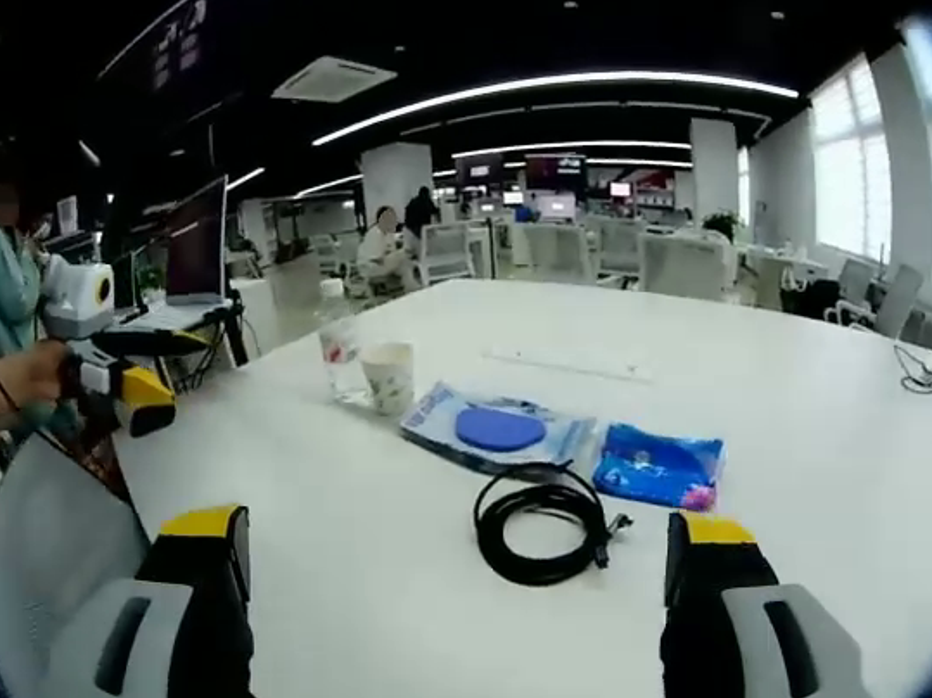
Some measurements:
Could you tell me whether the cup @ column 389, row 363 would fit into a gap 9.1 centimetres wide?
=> Yep
